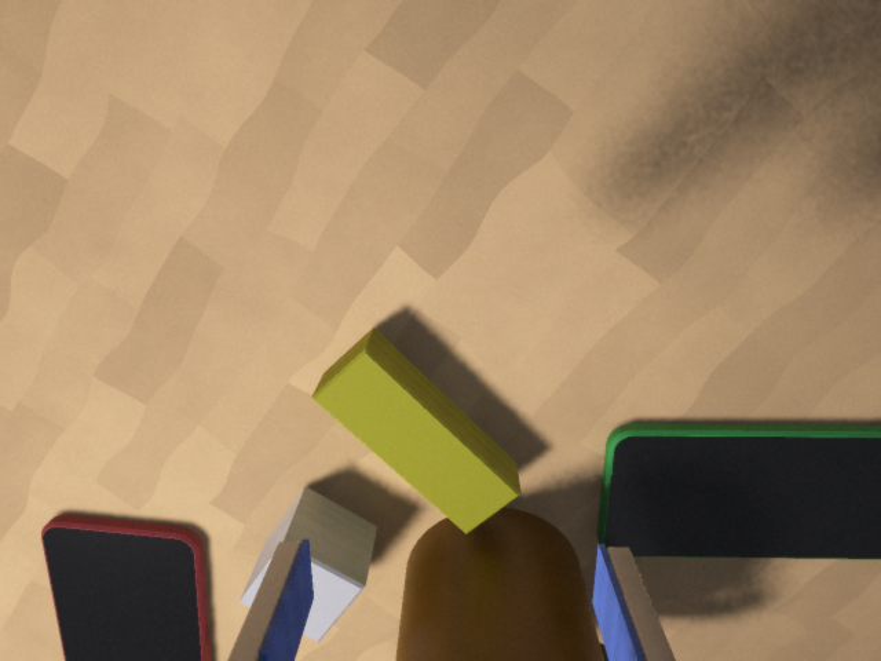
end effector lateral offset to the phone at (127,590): left 16 centimeters
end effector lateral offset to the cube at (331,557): left 5 centimeters
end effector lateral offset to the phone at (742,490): right 13 centimeters
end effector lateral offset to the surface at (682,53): right 8 centimeters
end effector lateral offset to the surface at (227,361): left 10 centimeters
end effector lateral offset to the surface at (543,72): right 3 centimeters
